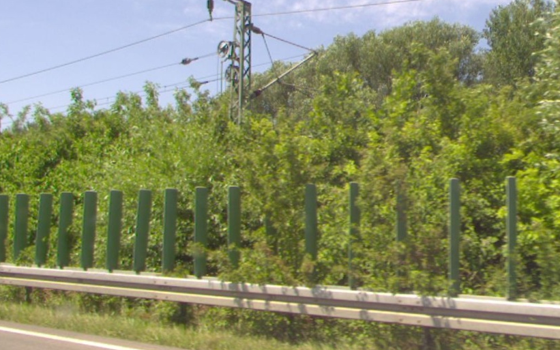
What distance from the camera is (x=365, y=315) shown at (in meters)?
7.21

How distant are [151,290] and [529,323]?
5.50 meters

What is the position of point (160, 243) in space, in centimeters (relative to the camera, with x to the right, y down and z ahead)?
(-207, 119, 1256)

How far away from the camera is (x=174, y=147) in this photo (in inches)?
518

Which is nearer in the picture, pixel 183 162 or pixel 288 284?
pixel 288 284

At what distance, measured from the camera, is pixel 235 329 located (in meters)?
9.09

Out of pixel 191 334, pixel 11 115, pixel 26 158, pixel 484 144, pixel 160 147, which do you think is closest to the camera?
pixel 191 334

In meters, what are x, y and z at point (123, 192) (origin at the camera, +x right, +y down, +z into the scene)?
(-2.86, 0.33, 13.37)

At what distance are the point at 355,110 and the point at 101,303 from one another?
6.23 m

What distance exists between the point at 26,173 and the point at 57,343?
1044 centimetres

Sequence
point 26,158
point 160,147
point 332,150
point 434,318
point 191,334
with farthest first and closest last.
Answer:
point 26,158 → point 160,147 → point 332,150 → point 191,334 → point 434,318

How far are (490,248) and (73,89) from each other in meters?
12.2

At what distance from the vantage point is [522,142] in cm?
1014

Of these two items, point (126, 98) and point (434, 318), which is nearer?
point (434, 318)

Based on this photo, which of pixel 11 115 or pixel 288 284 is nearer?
pixel 288 284

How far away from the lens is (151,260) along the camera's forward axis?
12758mm

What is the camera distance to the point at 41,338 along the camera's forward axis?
29.6 feet

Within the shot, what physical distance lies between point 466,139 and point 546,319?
14.2 ft

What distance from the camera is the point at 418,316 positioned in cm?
675

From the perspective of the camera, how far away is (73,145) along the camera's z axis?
1786 cm

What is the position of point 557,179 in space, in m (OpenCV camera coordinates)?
(4.42, 0.05, 10.13)

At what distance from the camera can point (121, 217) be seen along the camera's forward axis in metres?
11.1

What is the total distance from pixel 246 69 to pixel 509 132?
13653 mm
